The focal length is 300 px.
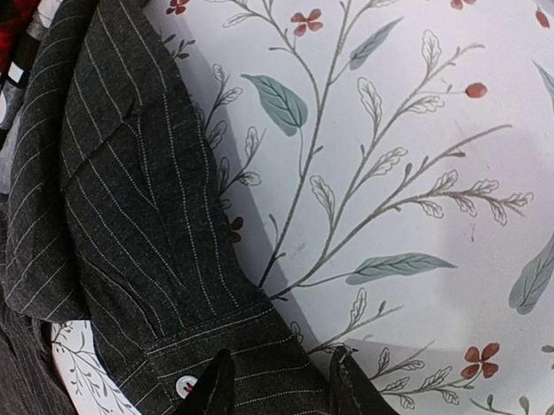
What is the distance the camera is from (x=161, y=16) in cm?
13.7

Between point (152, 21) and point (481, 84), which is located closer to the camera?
point (481, 84)

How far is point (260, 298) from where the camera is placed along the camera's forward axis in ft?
0.33

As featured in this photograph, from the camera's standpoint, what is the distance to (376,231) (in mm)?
93

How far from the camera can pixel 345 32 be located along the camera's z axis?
99mm

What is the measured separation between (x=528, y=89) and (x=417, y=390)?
0.364 ft

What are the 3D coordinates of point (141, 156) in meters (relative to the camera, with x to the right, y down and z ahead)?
(-0.050, -0.019, 0.104)

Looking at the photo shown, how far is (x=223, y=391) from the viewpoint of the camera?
0.07 metres

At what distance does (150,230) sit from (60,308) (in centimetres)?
6.8

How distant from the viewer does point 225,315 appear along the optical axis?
10.1cm

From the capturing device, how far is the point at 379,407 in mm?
58

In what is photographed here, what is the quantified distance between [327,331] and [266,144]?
2.74 inches

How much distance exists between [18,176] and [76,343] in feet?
0.38

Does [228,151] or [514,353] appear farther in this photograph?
[228,151]

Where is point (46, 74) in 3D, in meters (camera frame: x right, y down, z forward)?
(-0.106, -0.061, 0.102)

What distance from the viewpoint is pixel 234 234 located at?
0.11 metres

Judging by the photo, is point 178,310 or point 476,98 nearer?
point 476,98
